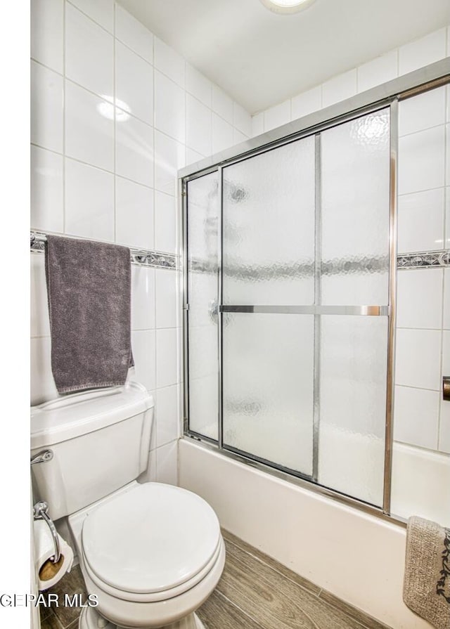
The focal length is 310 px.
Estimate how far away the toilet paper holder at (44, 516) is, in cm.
76.3
